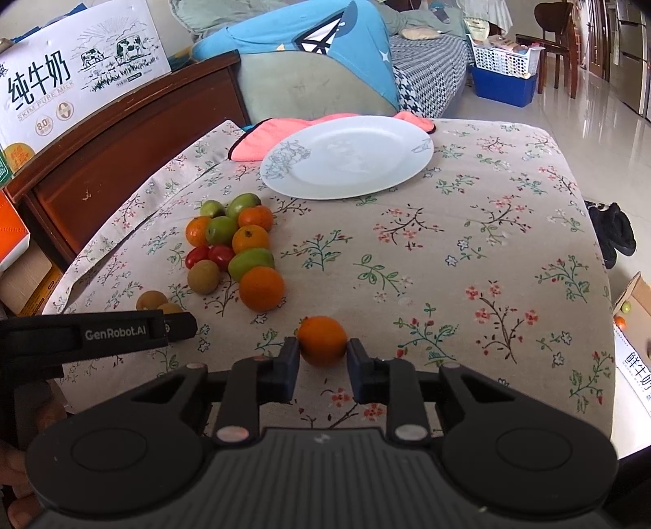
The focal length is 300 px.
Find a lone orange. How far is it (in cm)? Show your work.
Location: (322, 340)
Edges: (317, 316), (329, 365)
Apparent size = √((329 - 317)² + (365 - 316)²) = 50 px
True size ≈ 2.5 cm
Depth = focal length · true size / apparent size = 300 · 2.5 / 50 = 15.0 cm
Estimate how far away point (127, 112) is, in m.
0.334
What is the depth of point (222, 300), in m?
0.232
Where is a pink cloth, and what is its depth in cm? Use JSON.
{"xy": [261, 136], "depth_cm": 40.9}
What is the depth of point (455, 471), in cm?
4.3
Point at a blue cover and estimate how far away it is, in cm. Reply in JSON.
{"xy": [271, 32], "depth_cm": 42.2}
